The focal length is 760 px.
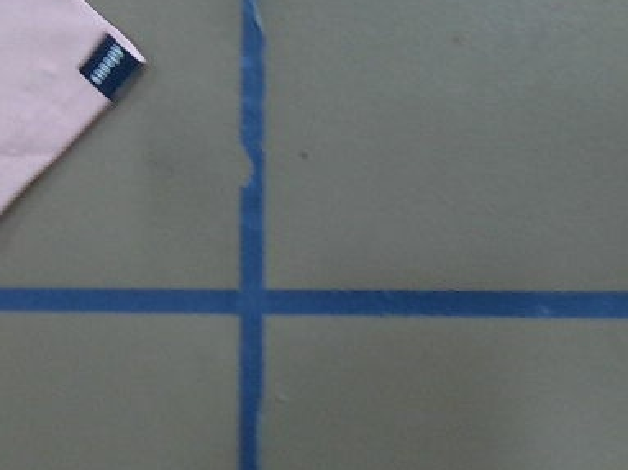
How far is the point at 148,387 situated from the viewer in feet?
0.96

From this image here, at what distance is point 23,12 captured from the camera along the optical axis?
12.30 inches

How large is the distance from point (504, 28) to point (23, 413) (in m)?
0.24

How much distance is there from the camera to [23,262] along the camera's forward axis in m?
0.31

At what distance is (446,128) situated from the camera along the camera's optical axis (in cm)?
28.4

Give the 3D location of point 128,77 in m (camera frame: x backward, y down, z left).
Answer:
(-0.304, -0.062, 0.073)

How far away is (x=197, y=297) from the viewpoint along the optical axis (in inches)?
11.57

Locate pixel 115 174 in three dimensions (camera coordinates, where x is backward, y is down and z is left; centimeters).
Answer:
(-30.3, -2.4, 7.8)

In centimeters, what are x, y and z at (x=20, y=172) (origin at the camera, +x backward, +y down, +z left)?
(-30.8, -2.5, 11.7)

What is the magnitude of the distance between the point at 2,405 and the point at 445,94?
0.691 ft

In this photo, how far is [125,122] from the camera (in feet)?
1.00

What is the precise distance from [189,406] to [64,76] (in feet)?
0.46

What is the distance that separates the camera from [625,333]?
10.59 inches

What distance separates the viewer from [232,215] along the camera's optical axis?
29.4 cm

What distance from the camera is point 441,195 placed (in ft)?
0.93

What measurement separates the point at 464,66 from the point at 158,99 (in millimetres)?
120

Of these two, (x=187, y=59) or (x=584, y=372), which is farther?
(x=187, y=59)

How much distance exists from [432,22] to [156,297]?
0.15 metres

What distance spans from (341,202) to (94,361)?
0.376ft

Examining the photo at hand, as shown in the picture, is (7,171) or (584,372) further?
(7,171)

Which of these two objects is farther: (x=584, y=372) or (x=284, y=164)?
(x=284, y=164)
